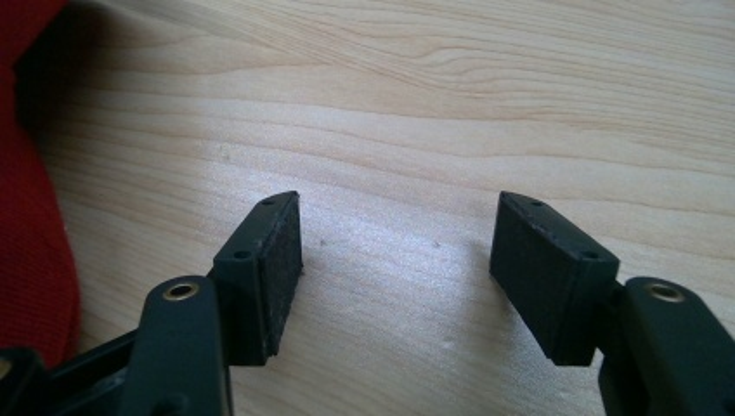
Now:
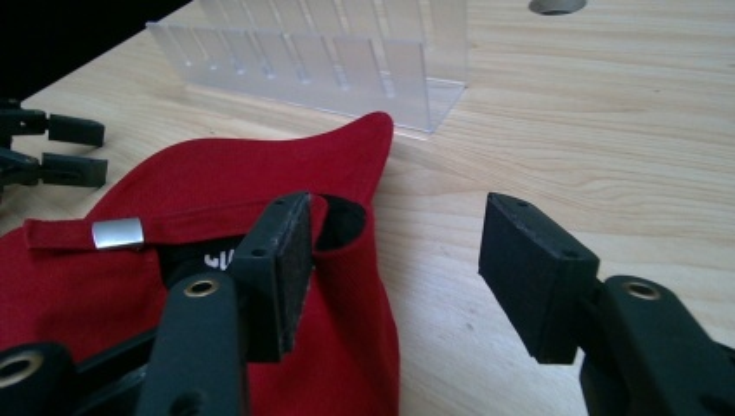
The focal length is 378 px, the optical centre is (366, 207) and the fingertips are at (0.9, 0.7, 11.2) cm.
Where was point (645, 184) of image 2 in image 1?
[500, 55]
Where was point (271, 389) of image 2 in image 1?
out of view
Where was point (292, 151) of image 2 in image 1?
out of view
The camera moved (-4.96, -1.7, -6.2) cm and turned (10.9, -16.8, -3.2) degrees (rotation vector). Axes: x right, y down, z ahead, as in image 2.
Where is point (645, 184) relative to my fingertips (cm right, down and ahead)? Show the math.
Same point in image 1: (500, 55)
Lens distortion: small
With the camera's turn undone = (500, 55) rotated by (-10.9, 16.8, 3.2) degrees = (638, 128)
Disparity in y = 128 - 184 = -56 px
Pixels from centre = 128 - 207 = -79 px
Depth = (focal length × move down - pixels from centre × move ahead) / disparity = (378 × (-1.7) - (-79) × (-6.2)) / (-56) = (-642.6 - 489.8) / (-56) = -1132.4 / (-56) = 20.2 cm
Right of the camera ≈ 15.1 cm
Down from the camera ≈ -1.2 cm
Offset = (right, down, depth) - fingertips = (15.1, -1.2, 20.2) - (0.9, 0.7, 11.2) = (14.2, -1.9, 9.0) cm
Between the fingers? no
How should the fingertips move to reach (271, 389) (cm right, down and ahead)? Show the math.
Same point in image 1: out of view, so can't triangulate
Depth by eye ≈ 14.8 cm
Right of the camera = (x - centre x) × depth / focal length = (271 - 366) × 14.8 / 378 = -3.7 cm
Down from the camera = (y - centre y) × depth / focal length = (389 - 207) × 14.8 / 378 = 7.1 cm
Offset = (right, down, depth) - fingertips = (-3.7, 7.1, 14.8) - (0.9, 0.7, 11.2) = (-4.6, 6.4, 3.6) cm
Between the fingers? no
